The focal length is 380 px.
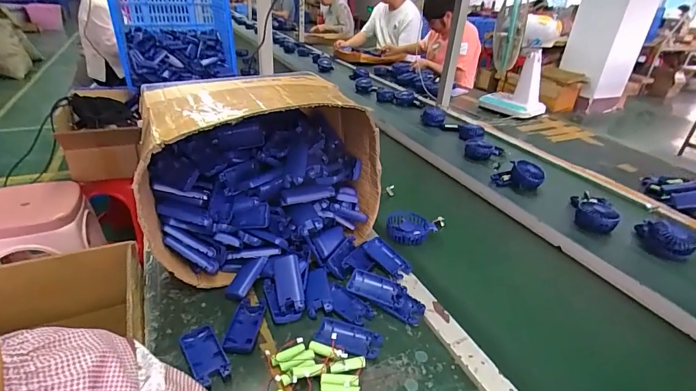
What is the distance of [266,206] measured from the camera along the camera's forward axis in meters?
0.690

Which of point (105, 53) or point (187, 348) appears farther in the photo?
point (105, 53)

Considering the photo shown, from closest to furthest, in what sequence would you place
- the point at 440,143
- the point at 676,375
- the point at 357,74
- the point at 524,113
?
the point at 676,375 → the point at 440,143 → the point at 524,113 → the point at 357,74

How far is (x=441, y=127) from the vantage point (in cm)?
148.1

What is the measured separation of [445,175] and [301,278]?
61.7 cm

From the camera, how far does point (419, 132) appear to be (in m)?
1.508

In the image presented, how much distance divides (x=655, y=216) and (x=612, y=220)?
0.115m

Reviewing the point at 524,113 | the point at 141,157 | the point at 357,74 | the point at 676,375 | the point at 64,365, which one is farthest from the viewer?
the point at 357,74

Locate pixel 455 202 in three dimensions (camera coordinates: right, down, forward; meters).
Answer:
(0.275, 0.018, 0.985)

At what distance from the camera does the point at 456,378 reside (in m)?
0.522

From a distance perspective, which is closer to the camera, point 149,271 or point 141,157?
point 141,157

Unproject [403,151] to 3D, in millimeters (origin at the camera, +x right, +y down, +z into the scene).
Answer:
(177, -140, 1233)

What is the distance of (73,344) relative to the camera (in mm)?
297

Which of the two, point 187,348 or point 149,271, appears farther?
point 149,271

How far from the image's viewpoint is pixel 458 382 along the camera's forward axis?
0.518m

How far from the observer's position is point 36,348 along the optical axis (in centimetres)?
28.3

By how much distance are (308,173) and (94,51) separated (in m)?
2.207

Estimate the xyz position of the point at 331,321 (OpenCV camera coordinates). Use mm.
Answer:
(-26, 194, 592)

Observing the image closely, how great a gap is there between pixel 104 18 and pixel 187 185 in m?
1.953

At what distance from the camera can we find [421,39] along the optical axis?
252.9cm

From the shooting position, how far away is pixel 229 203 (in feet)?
2.200

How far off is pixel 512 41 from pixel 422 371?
139.6 centimetres

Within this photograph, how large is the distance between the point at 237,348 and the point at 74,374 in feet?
0.940
